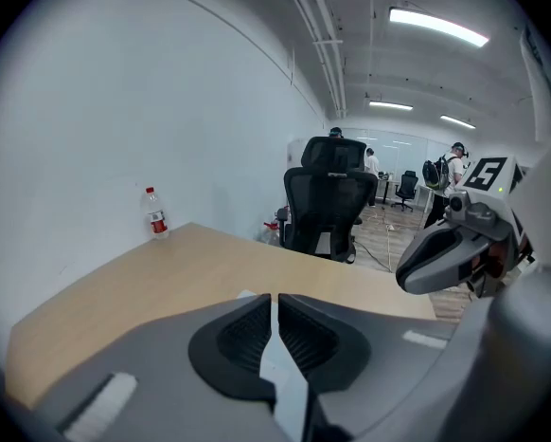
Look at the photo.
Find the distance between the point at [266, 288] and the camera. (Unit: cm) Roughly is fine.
31 cm
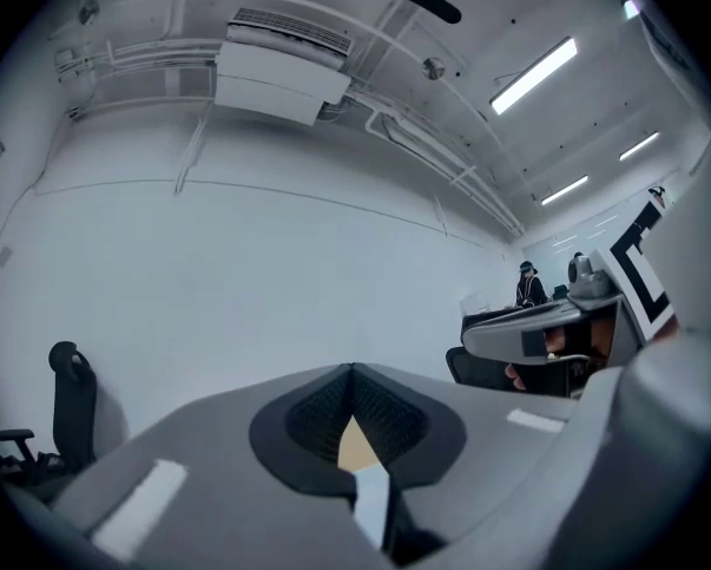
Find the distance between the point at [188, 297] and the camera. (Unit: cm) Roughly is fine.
65 cm
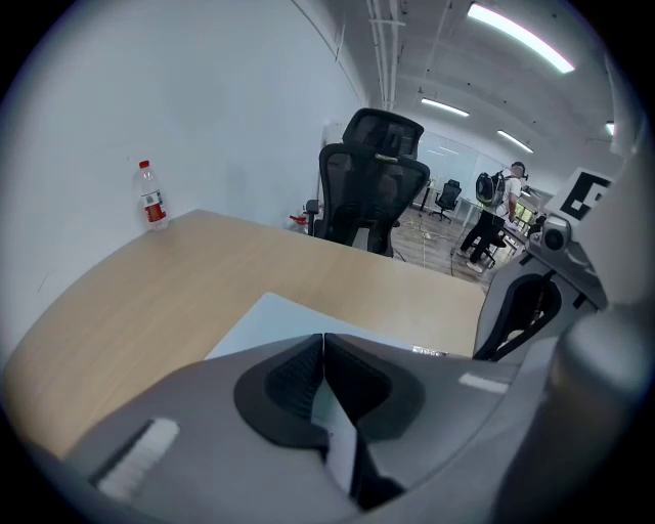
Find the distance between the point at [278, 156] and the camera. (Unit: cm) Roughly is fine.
85 cm
